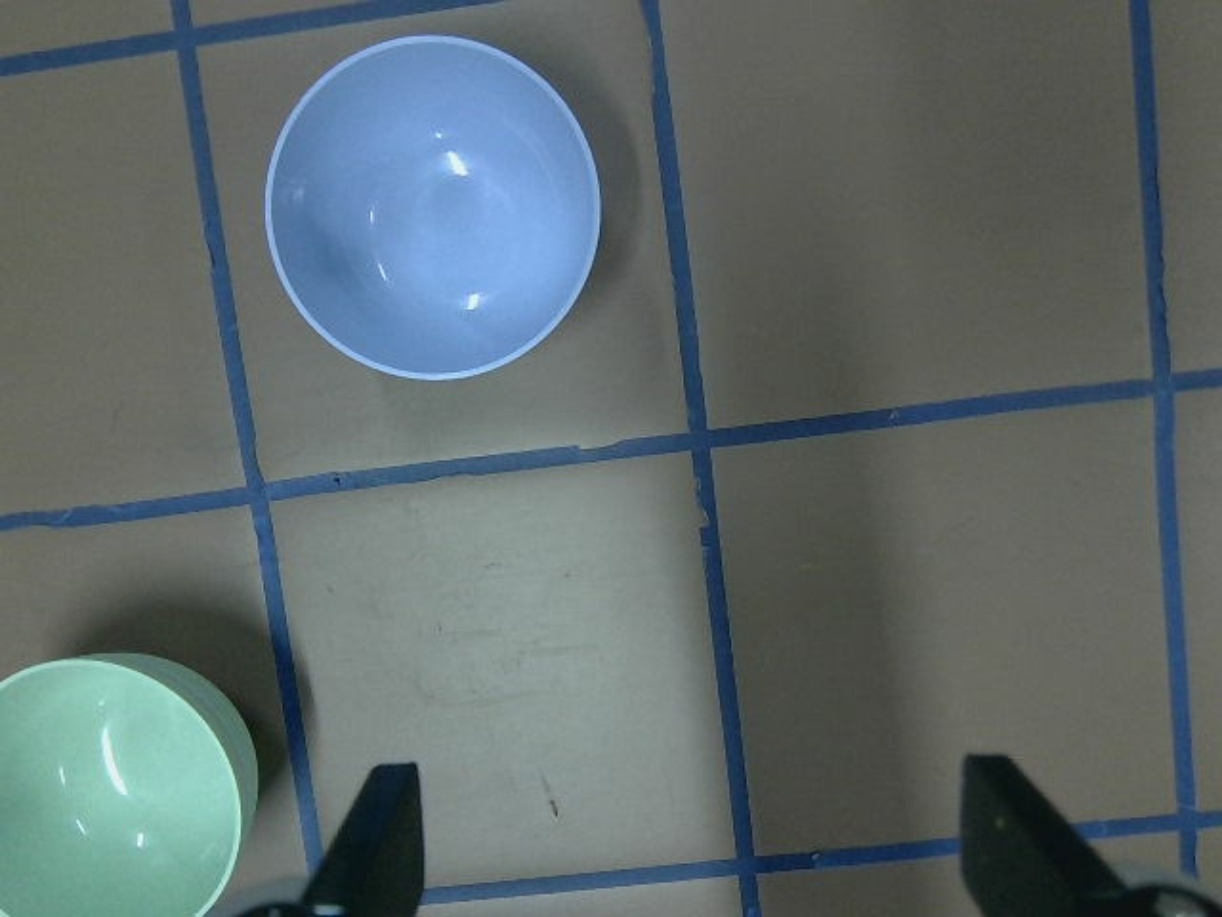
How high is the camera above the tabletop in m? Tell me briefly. The camera is at 0.415 m.
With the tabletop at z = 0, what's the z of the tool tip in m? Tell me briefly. The drop is 0.268 m.
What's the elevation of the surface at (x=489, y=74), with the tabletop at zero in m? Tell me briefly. Its height is 0.020 m.
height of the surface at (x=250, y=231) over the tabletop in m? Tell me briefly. It's 0.000 m up.
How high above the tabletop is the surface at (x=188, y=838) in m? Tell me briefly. Its height is 0.028 m.
